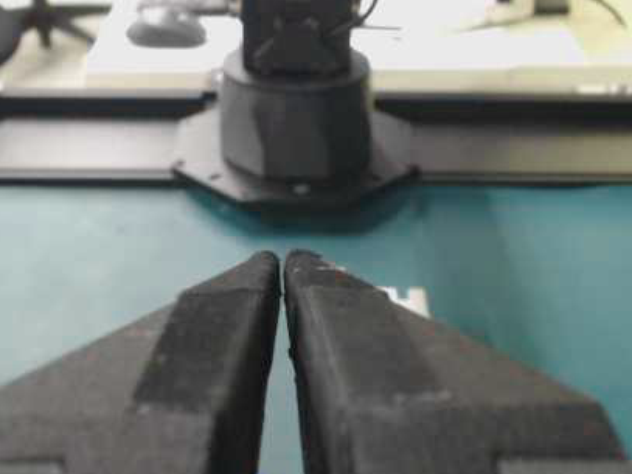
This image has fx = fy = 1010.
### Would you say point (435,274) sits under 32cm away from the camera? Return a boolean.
False

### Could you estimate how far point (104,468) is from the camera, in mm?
65

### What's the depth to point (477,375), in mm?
78

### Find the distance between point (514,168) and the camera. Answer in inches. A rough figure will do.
33

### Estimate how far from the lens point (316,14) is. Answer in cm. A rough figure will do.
68

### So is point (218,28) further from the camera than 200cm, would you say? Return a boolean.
False

